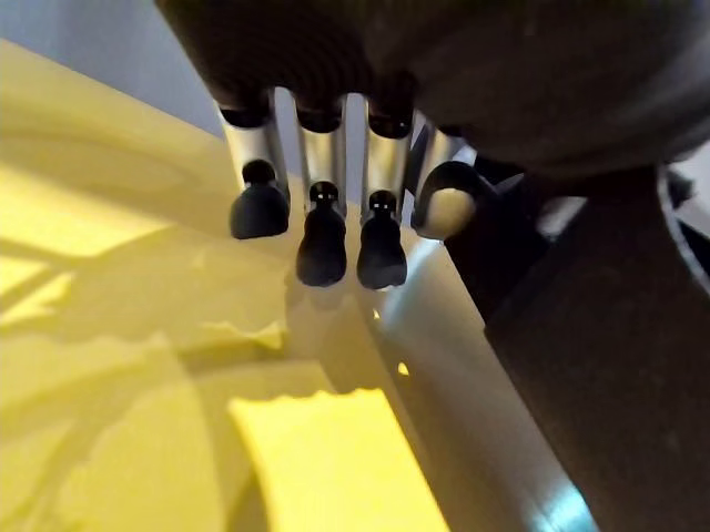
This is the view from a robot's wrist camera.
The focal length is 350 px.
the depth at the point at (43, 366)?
Approximately 8.2 cm.
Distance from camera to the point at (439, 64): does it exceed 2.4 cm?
Yes
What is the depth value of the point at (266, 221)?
About 10.0 cm from the camera.
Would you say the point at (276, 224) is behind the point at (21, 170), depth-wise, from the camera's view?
No
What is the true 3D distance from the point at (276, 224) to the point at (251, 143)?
approx 2.2 cm
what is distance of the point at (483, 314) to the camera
It's 10.0 cm away.
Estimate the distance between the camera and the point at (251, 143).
I'd say 9.2 cm.
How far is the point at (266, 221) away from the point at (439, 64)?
Around 6.1 cm, point to point.
